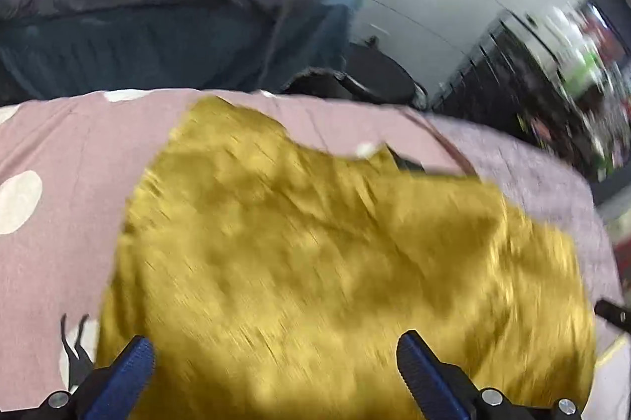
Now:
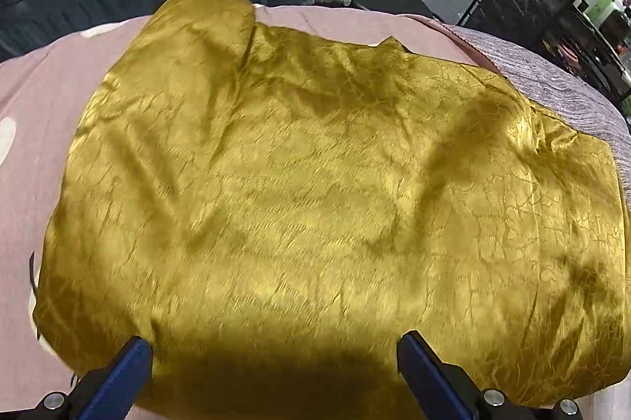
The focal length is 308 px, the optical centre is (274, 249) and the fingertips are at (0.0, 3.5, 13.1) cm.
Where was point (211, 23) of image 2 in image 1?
[244, 141]
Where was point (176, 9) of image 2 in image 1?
[214, 122]
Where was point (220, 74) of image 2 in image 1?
[249, 186]
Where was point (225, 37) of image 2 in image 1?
[255, 155]
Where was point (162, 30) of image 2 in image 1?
[202, 141]
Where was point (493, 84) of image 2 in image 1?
[472, 192]
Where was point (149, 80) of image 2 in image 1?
[190, 190]
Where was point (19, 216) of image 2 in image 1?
[46, 278]
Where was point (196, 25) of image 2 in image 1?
[230, 142]
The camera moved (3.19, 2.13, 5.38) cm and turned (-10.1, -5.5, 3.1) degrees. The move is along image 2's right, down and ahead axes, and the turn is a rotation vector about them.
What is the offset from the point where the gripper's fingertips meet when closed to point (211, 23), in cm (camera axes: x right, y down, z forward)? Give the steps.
Same point in image 1: (244, 141)
Lens distortion: too large to triangulate
Depth ≈ 15.2 cm
Right of the camera ≈ -4.0 cm
Down from the camera ≈ -14.3 cm
Offset = (right, down, depth) - fingertips = (-4.0, -14.3, 15.2) - (0.0, 3.5, 13.1) = (-4.0, -17.8, 2.1) cm
Would closing now pinch that exact spot? no
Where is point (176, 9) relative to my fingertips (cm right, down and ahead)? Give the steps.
Same point in image 1: (214, 122)
Lens distortion: too large to triangulate
Depth ≈ 15.3 cm
Right of the camera ≈ -6.6 cm
Down from the camera ≈ -16.3 cm
Offset = (right, down, depth) - fingertips = (-6.6, -16.3, 15.3) - (0.0, 3.5, 13.1) = (-6.6, -19.8, 2.2) cm
Would closing now pinch that exact spot? no
